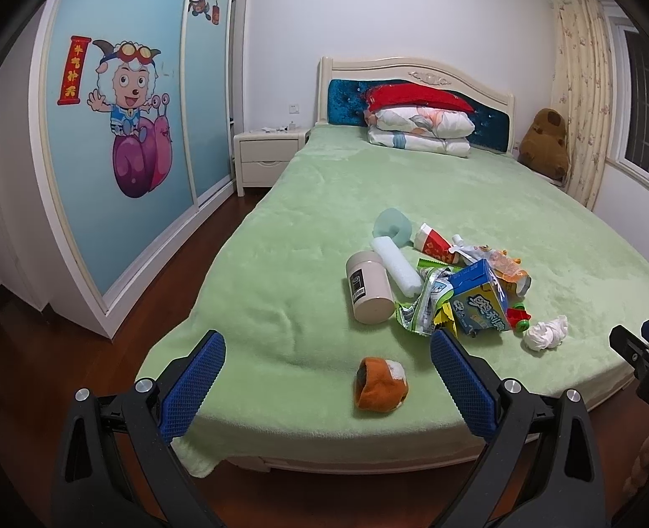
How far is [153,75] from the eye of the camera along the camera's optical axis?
0.74 meters

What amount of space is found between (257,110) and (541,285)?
2248 millimetres

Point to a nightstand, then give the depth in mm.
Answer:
[265,158], 1748 mm

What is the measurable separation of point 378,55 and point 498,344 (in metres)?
2.19

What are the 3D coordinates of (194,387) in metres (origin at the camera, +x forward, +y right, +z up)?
(0.076, -0.047, -0.044)

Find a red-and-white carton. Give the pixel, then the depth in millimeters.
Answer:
(433, 244), 393 millimeters

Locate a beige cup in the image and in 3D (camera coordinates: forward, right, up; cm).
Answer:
(368, 292), at (26.8, 4.7, -3.0)

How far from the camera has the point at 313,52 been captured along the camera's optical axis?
1.54 metres

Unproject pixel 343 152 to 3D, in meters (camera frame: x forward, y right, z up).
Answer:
(1.085, 0.084, 0.503)

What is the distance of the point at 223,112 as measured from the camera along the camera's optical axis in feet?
5.22

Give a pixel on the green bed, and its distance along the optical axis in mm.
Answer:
(328, 241), 421 mm

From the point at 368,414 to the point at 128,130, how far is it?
1237mm

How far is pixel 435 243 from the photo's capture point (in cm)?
39.1

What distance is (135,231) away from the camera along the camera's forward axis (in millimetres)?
924

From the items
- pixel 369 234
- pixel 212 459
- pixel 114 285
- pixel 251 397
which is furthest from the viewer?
pixel 114 285

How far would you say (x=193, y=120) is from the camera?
1.22 m

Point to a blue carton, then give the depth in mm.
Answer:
(478,304), 238 mm

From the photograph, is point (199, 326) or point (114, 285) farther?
point (114, 285)

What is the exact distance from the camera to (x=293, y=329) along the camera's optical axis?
0.28 metres

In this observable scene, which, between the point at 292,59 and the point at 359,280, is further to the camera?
the point at 292,59

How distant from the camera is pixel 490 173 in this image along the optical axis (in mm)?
1083

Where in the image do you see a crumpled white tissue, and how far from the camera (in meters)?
(544, 332), 0.226 meters

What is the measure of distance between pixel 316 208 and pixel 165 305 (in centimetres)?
82.8
